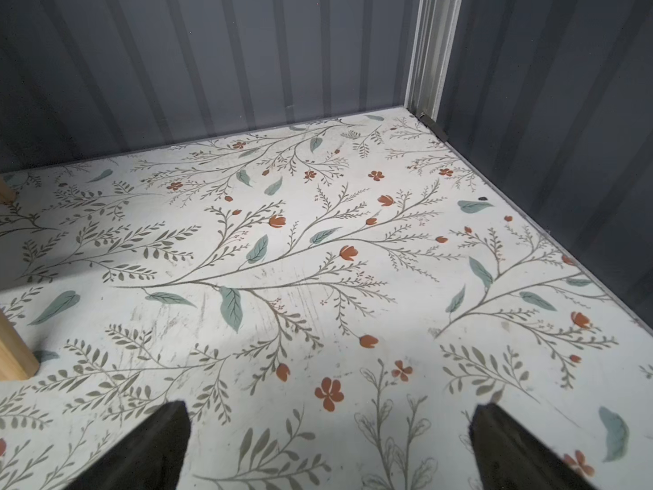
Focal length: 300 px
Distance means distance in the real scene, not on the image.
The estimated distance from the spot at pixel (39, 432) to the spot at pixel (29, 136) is 346 mm.
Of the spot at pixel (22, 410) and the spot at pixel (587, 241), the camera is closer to the spot at pixel (22, 410).
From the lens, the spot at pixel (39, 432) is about 170 mm away.
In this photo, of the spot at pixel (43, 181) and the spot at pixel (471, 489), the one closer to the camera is the spot at pixel (471, 489).
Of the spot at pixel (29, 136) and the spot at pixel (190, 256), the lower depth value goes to the spot at pixel (190, 256).
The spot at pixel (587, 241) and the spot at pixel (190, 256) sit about 356 mm from each other.
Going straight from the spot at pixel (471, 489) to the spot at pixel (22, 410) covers 252 mm.
